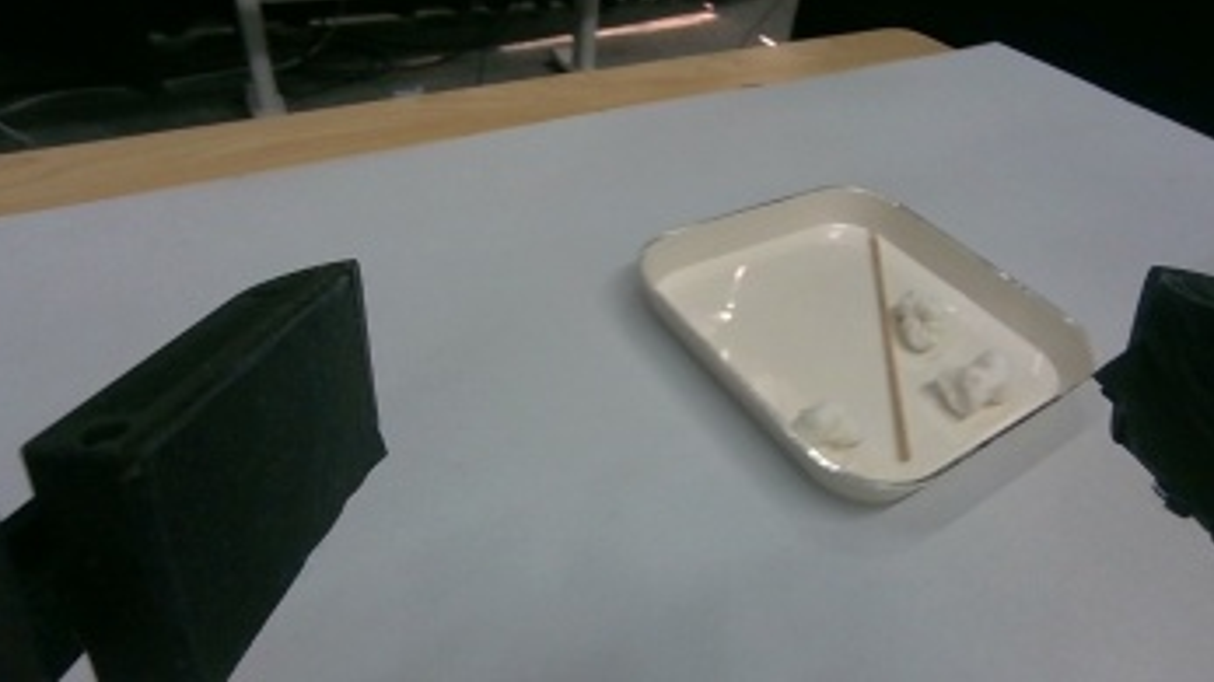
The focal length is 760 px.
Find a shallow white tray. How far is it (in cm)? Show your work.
Pixel: (781, 281)
Opposite edges: (762, 207), (982, 441)
Span in the image = √((982 - 762)² + (441 - 207)²) = 321 px
Real span ≈ 14.3 cm
Distance from the camera = focal length · real span / span in the image = 760 · 14.3 / 321 = 33.9 cm
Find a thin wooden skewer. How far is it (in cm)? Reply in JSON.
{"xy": [876, 250], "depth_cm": 37.1}
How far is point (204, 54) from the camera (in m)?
1.727
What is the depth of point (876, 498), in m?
0.244
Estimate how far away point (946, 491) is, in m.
0.261
